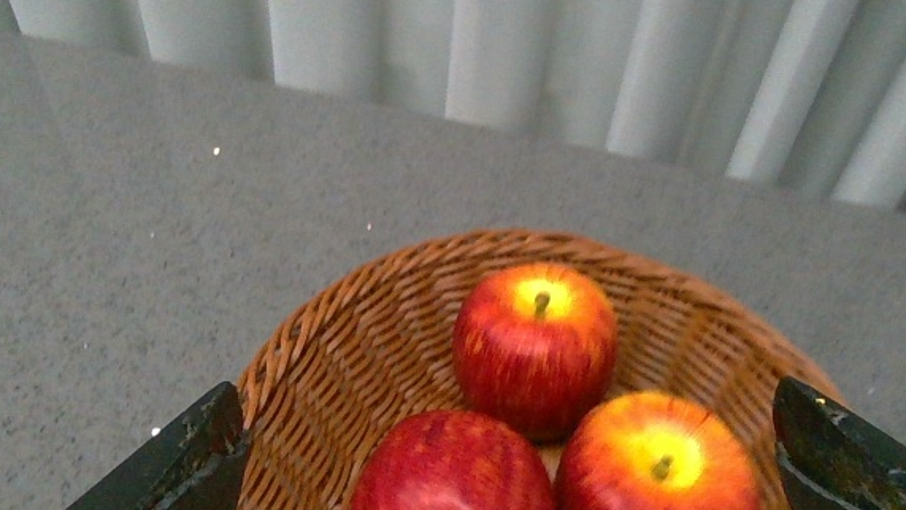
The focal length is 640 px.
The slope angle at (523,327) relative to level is 17°.
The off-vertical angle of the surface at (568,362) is 39°.
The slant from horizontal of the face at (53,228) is 0°.
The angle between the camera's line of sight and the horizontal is 38°.
